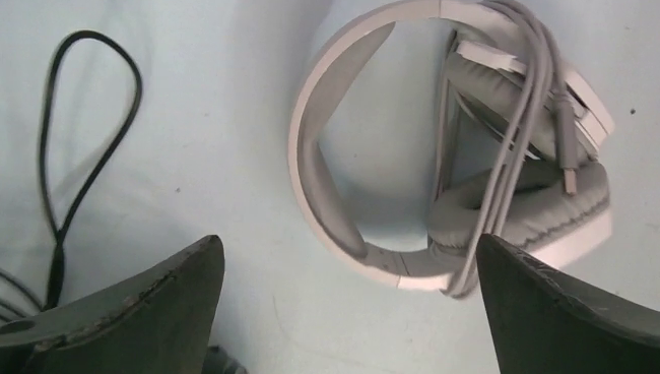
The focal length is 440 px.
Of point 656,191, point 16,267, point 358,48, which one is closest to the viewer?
point 358,48

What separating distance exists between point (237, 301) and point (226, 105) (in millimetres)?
126

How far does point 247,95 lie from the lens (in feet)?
0.892

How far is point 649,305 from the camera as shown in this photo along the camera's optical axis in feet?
1.310

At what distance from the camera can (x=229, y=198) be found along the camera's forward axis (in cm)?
27.9

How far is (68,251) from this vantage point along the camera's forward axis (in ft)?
0.853

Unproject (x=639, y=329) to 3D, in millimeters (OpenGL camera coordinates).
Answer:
(51, -23, -67)

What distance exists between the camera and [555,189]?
0.232 metres

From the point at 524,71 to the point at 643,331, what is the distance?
0.183 m

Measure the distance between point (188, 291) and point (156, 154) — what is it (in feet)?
0.558

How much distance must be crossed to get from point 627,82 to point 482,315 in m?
0.229

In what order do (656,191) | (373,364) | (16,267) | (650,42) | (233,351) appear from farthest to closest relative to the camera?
(656,191) > (650,42) > (373,364) > (233,351) > (16,267)

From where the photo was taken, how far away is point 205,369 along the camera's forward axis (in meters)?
0.240

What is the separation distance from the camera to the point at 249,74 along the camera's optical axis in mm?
270

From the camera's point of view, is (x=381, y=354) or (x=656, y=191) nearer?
(x=381, y=354)

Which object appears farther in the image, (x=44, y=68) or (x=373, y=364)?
(x=373, y=364)

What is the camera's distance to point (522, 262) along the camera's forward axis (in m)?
0.109

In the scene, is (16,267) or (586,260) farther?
(586,260)

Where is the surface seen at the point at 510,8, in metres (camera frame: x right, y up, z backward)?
(0.099, 0.098, -0.233)

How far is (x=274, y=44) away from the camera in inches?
10.69

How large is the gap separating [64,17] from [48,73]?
1.22 inches

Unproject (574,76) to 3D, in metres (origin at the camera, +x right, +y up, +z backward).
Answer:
(0.130, 0.059, -0.223)

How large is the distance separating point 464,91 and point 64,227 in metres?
0.244
